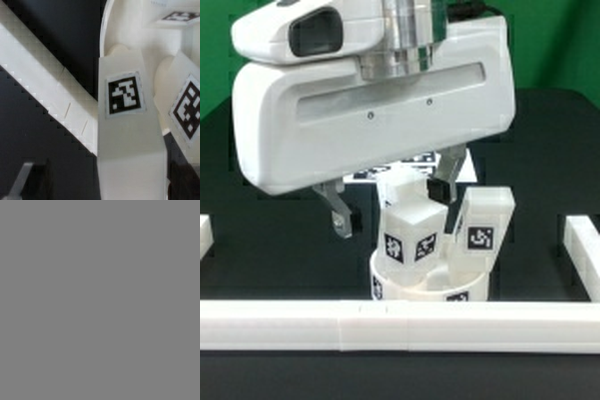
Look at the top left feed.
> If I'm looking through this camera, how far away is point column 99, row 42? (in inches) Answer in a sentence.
It's 6.2 inches away.
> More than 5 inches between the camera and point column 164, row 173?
No
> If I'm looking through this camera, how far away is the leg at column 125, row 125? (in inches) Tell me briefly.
Somewhere near 3.3 inches.
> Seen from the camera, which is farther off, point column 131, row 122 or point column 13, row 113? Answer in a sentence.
That would be point column 13, row 113.
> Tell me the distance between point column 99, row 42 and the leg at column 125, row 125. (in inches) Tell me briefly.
About 3.4 inches apart.
